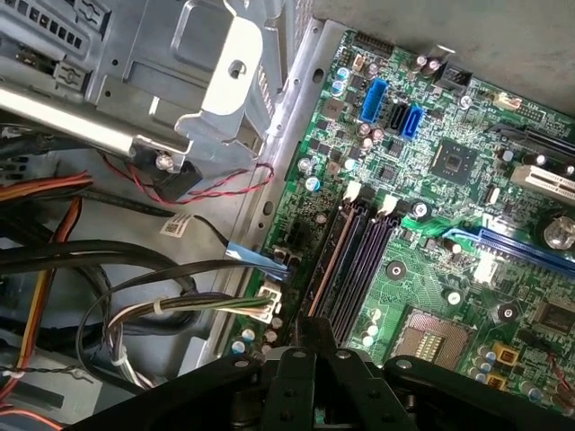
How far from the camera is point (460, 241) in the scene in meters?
0.213

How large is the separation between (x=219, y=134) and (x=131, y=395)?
0.150m

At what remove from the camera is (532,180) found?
19.3 centimetres

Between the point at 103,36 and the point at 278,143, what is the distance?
0.120 meters

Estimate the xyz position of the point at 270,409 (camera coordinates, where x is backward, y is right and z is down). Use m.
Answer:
(-0.079, -0.004, 0.043)

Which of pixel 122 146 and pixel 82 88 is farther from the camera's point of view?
pixel 82 88

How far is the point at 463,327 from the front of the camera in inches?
8.57

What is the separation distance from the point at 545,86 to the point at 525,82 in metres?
0.010

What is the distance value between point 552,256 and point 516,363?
0.072m

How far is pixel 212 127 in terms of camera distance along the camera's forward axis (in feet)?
0.262

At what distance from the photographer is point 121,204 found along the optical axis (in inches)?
8.50

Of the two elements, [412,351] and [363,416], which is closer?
[363,416]

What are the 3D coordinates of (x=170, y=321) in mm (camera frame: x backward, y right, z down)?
(-229, -76, 67)

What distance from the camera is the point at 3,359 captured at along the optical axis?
17.1cm

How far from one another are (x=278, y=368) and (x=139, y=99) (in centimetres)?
18.7

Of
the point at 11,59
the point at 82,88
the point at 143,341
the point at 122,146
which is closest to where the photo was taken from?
the point at 122,146

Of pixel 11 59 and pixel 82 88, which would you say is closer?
pixel 11 59

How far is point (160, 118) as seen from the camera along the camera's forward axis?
0.720 ft

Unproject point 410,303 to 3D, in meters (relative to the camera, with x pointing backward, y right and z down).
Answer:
(-0.217, 0.075, 0.051)

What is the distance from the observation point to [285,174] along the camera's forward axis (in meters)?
0.217

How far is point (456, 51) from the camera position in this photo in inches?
7.23

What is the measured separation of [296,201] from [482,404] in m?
0.142

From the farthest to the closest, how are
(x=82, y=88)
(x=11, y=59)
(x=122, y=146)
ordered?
(x=82, y=88) > (x=11, y=59) > (x=122, y=146)
